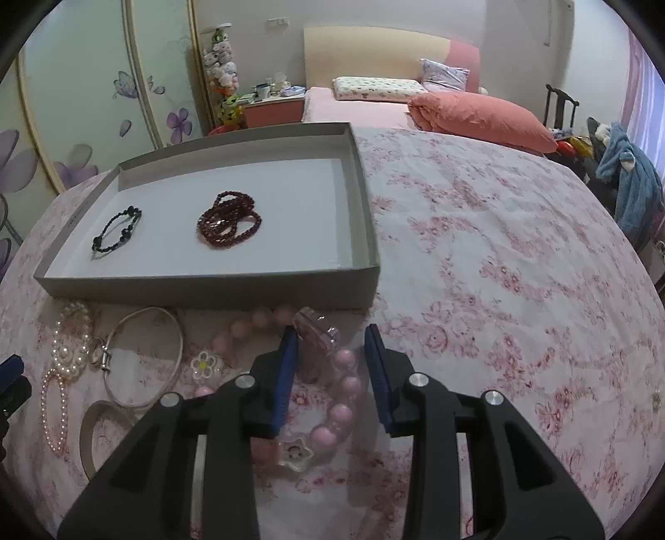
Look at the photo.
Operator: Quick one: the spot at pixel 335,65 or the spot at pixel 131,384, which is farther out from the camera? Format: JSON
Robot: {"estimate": "spot at pixel 335,65"}
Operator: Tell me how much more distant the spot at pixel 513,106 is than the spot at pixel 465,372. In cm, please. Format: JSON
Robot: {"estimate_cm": 72.3}
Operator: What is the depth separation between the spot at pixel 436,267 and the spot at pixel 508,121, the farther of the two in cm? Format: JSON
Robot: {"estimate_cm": 64.1}
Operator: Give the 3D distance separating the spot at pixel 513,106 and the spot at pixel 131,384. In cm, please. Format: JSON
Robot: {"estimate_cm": 155.6}
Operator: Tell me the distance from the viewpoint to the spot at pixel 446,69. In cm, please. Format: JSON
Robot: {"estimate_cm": 141.1}
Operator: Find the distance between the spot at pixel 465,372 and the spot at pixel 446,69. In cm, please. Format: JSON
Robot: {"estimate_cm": 227.9}
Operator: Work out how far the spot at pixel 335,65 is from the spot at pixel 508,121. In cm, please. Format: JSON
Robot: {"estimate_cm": 141.2}
